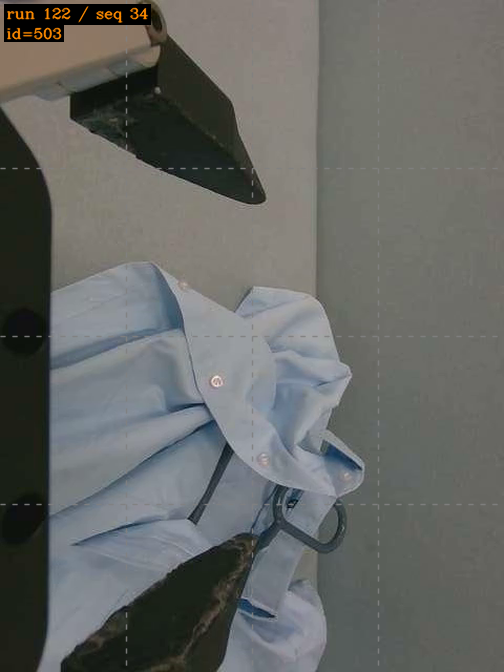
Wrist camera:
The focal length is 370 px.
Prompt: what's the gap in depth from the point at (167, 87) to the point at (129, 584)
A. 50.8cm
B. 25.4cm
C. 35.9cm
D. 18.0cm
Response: B

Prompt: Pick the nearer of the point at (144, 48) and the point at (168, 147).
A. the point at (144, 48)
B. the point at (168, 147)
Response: A

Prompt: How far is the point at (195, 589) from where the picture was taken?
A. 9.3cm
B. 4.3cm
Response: A

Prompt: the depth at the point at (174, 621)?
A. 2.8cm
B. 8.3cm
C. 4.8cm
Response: B

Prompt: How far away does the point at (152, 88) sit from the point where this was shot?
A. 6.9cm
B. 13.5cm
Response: A

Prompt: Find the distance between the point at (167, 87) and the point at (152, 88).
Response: 0.4cm

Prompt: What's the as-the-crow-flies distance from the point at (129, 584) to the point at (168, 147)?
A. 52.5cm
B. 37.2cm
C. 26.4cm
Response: B

